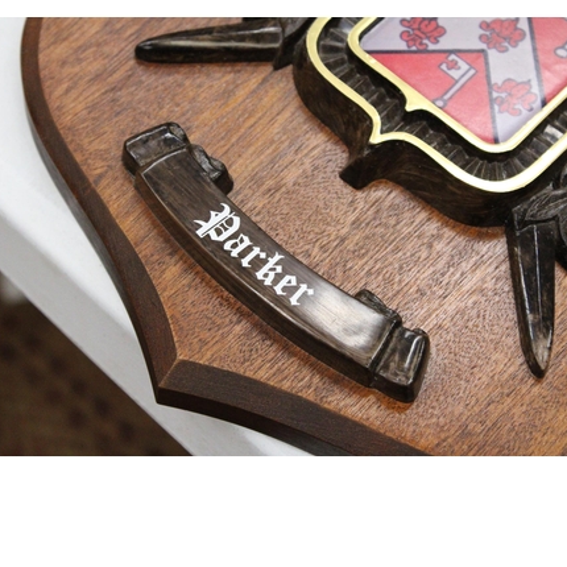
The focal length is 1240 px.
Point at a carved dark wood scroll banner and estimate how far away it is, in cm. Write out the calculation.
Pixel: (272, 268)
Edge pixels: (127, 144), (417, 392)
Apparent size = √((417 - 127)² + (392 - 144)²) = 382 px
True size ≈ 14.5 cm
Depth = focal length · true size / apparent size = 1240 · 14.5 / 382 = 47.1 cm
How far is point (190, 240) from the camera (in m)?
0.48
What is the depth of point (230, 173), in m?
0.51
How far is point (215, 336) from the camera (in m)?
0.47
